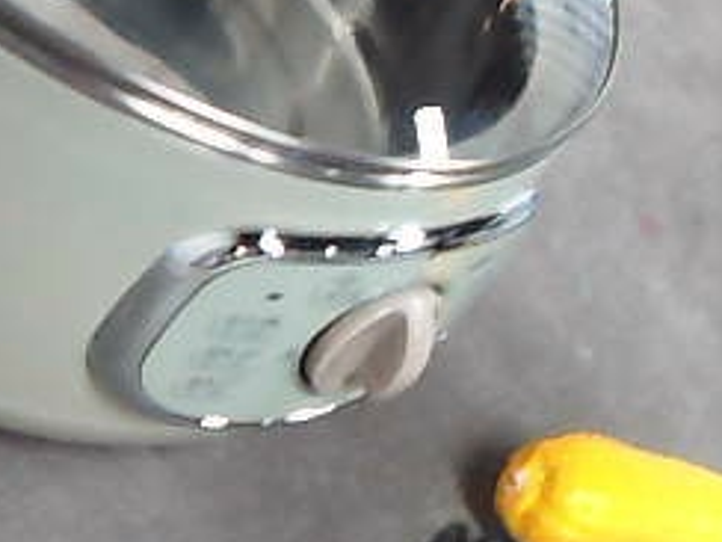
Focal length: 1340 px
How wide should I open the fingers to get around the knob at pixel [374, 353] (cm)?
3.5cm
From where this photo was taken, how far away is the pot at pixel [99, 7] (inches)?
16.9in
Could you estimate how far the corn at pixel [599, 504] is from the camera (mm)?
424mm
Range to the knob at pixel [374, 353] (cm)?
33.5cm
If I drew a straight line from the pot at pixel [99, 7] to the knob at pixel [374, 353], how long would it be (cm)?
17.1cm
